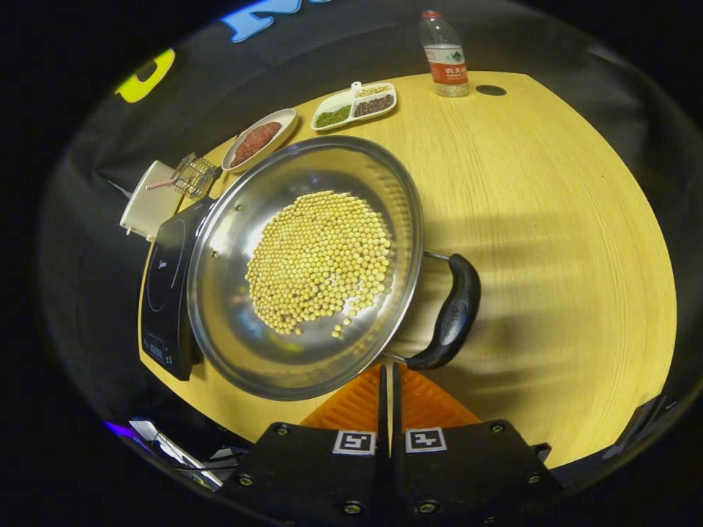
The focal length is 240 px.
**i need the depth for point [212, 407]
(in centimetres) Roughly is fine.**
29 cm

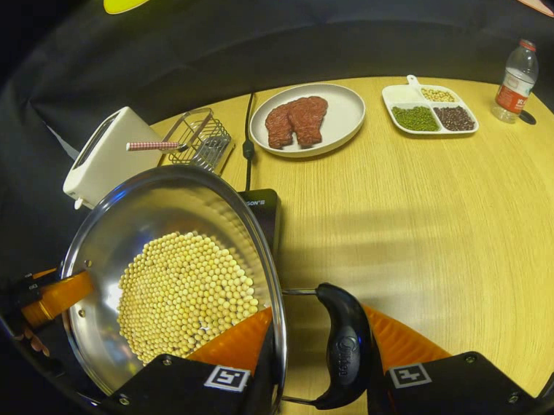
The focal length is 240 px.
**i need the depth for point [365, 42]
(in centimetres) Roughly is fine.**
34 cm

